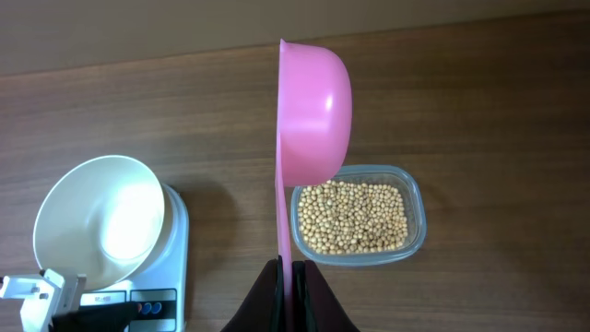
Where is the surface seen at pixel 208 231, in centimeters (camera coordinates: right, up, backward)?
(-12.5, -9.8, -44.9)

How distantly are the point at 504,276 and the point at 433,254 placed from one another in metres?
0.09

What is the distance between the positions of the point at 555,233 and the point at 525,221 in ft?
0.12

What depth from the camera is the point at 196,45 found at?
563mm

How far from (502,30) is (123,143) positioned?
699mm

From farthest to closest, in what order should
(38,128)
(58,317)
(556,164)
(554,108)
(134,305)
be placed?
(38,128), (554,108), (556,164), (134,305), (58,317)

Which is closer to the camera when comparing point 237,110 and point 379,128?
point 379,128

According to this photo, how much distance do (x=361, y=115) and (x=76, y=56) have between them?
54.9cm

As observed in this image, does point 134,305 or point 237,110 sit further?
point 237,110

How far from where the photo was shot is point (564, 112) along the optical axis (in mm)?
461

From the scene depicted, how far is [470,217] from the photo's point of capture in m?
0.42

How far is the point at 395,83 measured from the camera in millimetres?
509

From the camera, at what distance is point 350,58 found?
1.759ft

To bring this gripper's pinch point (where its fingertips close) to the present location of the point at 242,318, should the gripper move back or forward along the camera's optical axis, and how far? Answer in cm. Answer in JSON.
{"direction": "back", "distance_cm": 3.6}

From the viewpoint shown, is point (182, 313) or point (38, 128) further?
point (38, 128)

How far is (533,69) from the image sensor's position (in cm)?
49.3

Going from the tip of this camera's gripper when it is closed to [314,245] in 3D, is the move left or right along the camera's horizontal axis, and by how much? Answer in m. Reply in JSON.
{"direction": "right", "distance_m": 0.028}

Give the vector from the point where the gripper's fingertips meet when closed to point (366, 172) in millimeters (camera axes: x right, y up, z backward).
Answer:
(97, 25, -292)

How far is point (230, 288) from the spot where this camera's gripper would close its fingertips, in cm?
36.1

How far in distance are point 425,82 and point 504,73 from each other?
0.13 meters

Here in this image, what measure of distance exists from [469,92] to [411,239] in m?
0.29

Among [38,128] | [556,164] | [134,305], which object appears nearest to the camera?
[134,305]

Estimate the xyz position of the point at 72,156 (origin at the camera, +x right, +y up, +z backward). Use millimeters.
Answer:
(-387, 17, -521)

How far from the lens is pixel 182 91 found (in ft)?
1.80

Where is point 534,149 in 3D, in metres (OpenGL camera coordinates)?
(0.364, 0.024, -0.444)

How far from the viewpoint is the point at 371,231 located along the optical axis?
389 mm

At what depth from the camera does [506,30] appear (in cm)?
52.5
